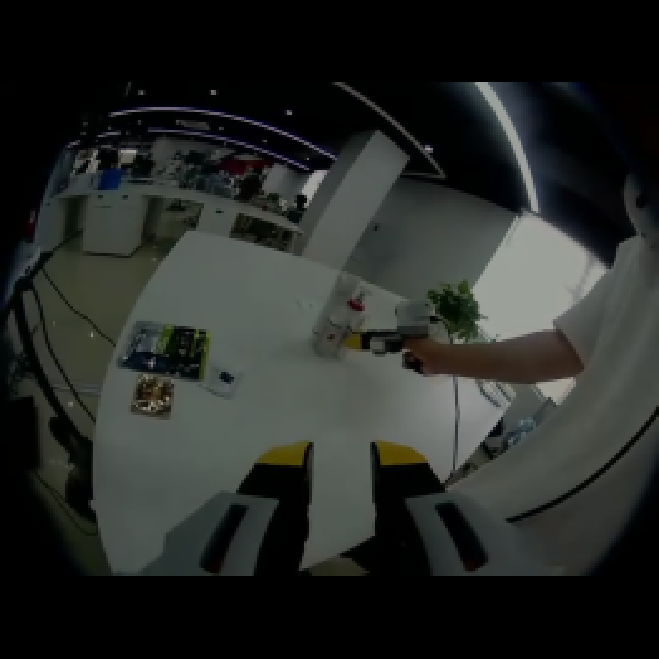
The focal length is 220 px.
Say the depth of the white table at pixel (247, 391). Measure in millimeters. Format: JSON {"value_mm": 314}
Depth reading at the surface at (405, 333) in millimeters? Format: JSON {"value_mm": 417}
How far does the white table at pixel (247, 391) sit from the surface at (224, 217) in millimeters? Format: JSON {"value_mm": 2179}
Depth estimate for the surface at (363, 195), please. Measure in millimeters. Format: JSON {"value_mm": 2372}
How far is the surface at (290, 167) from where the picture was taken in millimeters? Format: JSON {"value_mm": 4728}
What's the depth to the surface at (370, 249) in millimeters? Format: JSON {"value_mm": 3465}
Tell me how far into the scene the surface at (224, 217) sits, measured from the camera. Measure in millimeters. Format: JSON {"value_mm": 1701}
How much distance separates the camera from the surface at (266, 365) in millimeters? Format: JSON {"value_mm": 379}
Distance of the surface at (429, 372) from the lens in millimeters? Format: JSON {"value_mm": 411}
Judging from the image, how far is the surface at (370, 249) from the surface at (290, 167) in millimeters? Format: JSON {"value_mm": 4226}
